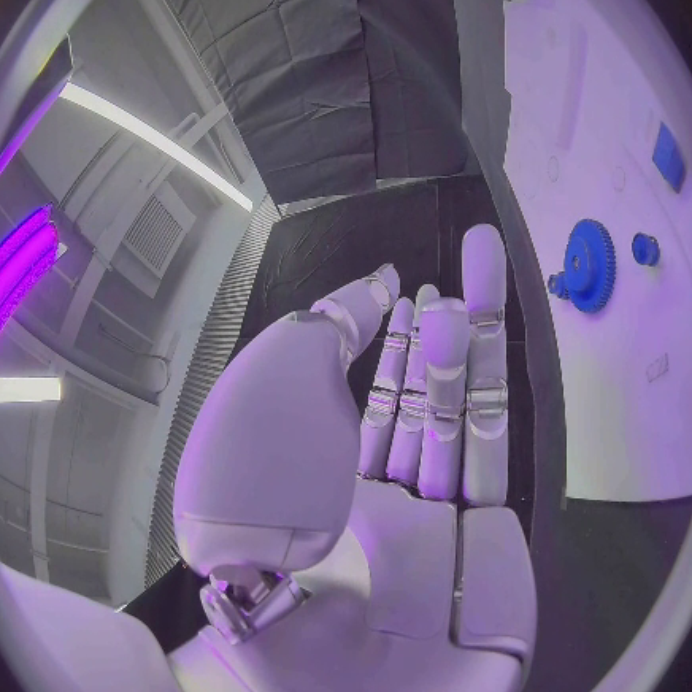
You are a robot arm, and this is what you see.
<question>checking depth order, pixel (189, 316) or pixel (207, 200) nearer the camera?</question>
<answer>pixel (189, 316)</answer>
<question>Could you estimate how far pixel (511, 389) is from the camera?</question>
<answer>566 mm</answer>
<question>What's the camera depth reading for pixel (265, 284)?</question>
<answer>1165 mm</answer>
